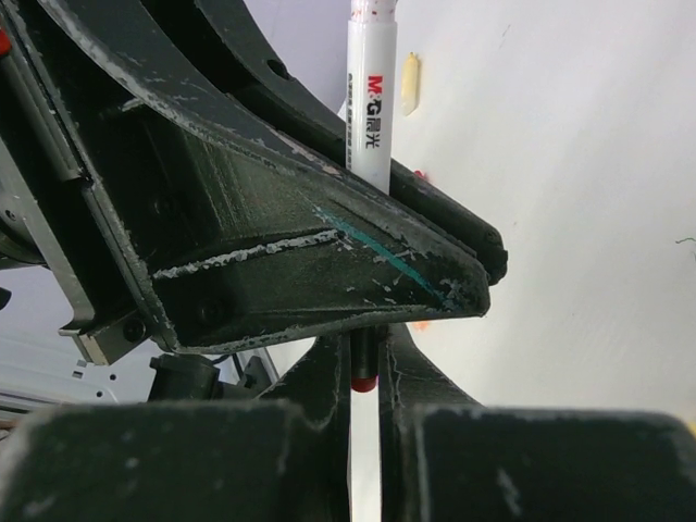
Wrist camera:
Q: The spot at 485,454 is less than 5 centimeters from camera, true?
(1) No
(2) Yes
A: 2
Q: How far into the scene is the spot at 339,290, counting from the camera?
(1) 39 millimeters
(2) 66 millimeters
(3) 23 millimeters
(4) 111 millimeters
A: 4
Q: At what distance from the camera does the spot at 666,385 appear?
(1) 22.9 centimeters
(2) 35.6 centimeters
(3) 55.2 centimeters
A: 1
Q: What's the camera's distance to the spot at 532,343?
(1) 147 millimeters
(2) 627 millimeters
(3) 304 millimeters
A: 3
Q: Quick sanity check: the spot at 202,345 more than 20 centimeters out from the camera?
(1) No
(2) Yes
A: 1
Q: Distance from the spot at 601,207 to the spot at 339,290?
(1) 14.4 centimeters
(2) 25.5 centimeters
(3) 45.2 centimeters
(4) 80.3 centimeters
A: 2
